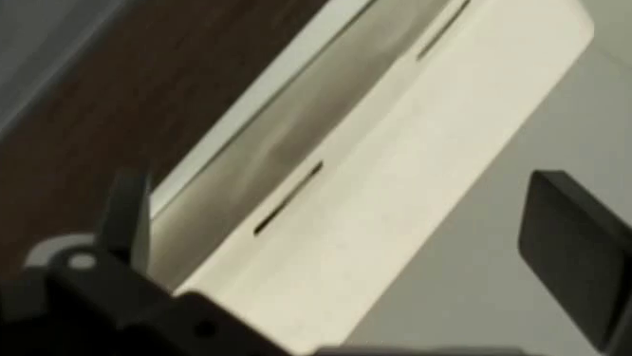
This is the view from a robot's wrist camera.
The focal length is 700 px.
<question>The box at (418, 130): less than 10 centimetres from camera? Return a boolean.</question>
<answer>False</answer>
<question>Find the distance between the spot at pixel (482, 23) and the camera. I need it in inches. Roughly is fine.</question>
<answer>Approx. 10 inches</answer>
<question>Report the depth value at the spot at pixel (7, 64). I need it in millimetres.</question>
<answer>Approx. 602 millimetres</answer>
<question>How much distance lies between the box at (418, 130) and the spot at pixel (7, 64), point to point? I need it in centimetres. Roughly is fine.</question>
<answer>Approx. 48 centimetres</answer>
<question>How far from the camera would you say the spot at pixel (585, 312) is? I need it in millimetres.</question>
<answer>Approx. 146 millimetres</answer>
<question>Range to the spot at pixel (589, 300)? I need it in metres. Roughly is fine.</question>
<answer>Approx. 0.14 metres</answer>
